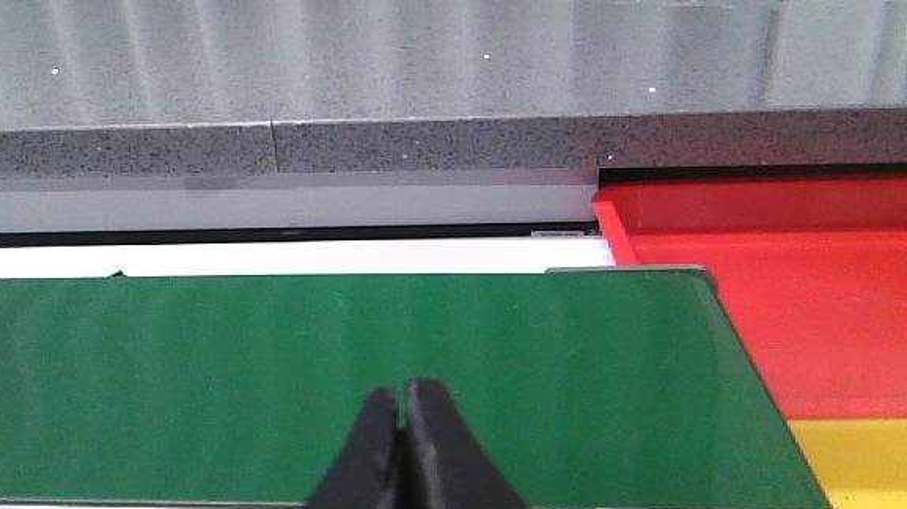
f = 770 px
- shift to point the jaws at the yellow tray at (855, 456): 186 millimeters right / 127 millimeters down
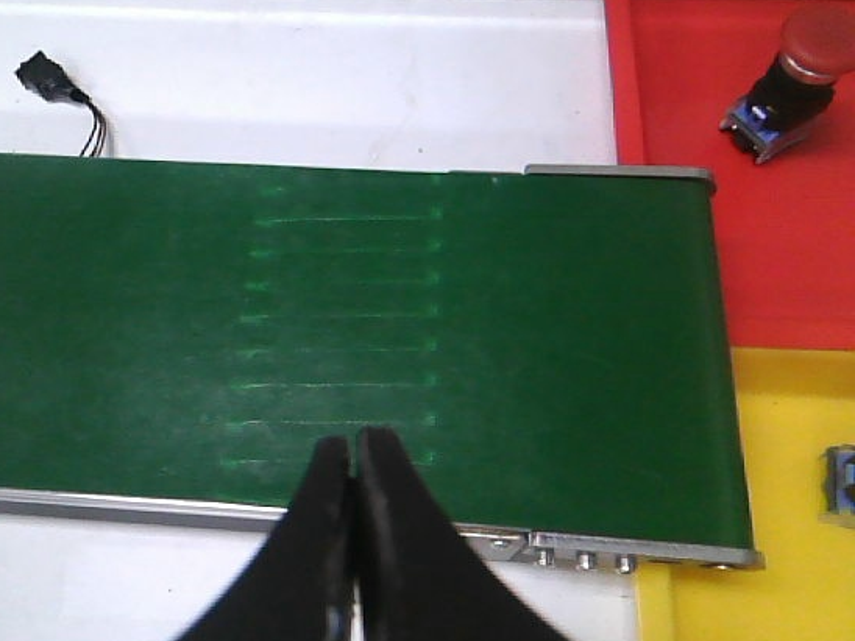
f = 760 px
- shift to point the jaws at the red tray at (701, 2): 200 millimeters right / 68 millimeters up
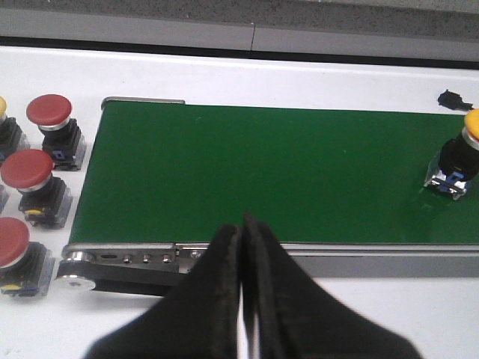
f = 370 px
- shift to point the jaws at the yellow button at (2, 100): 216 millimeters left / 6 millimeters up
